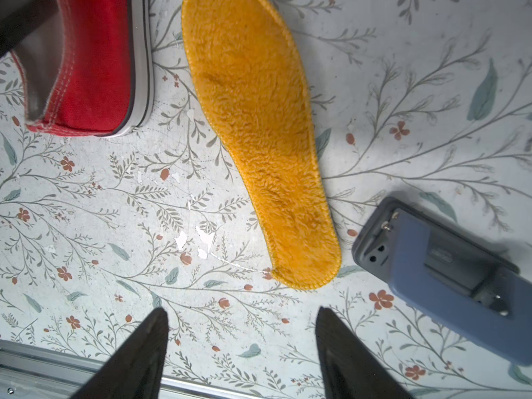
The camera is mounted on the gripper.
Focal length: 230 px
[request] How far am I from the shoe @ (86, 61), measured at the fingertips?
[reply] Approximately 6.7 inches
[request] the move, not forward, that aims the claw at the insole @ (264, 143)?
[reply] Right 0.5 inches; up 1.6 inches
[request] would 3 inches of forward travel leave the gripper short of the insole @ (264, 143)
(Y/N)
[reply] Y
